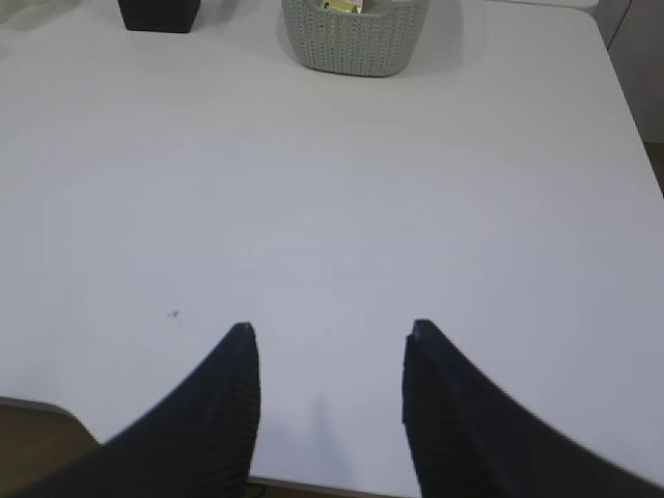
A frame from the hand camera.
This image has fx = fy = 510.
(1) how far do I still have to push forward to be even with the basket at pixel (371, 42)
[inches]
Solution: 17
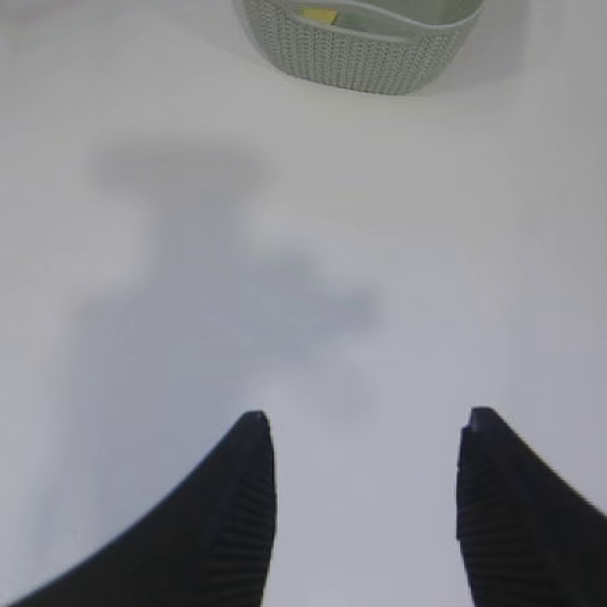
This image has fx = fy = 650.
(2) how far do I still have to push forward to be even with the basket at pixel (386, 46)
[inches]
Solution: 12
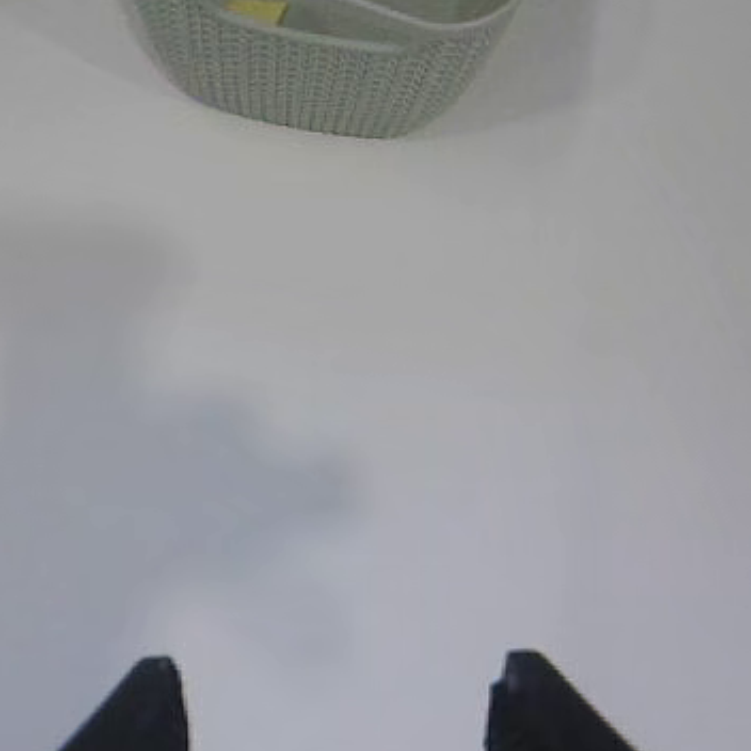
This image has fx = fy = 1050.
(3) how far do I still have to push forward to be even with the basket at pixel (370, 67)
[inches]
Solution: 12
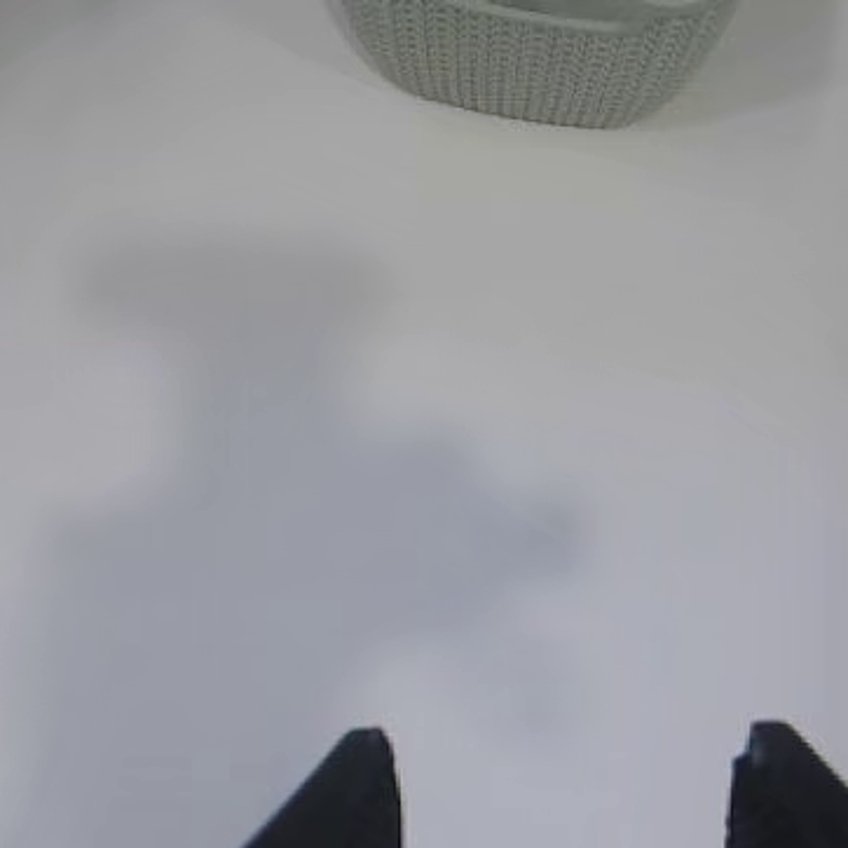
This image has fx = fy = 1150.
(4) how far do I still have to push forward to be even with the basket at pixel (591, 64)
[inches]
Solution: 13
